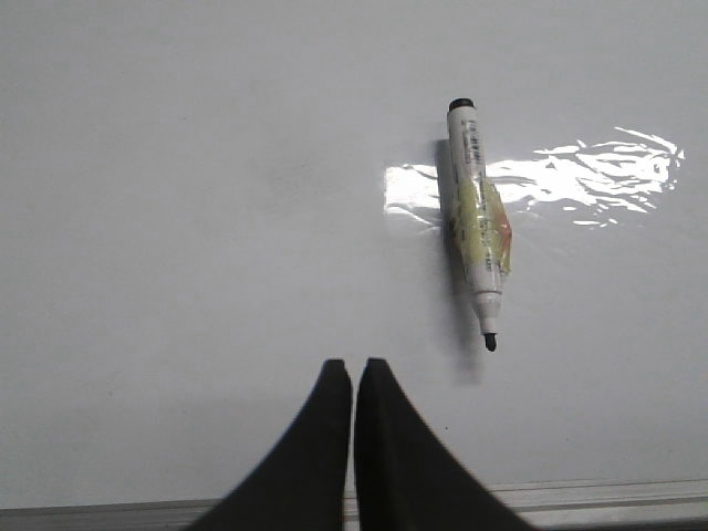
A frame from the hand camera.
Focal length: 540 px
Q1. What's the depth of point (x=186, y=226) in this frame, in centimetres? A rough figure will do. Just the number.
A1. 28

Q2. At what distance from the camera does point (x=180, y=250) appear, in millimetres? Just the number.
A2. 277

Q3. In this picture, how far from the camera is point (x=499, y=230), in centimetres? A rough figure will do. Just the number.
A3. 26

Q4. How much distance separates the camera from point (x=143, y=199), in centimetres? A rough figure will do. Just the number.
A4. 29

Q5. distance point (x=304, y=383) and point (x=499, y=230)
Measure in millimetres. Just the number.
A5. 117

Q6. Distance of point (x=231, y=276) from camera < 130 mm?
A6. Nope.

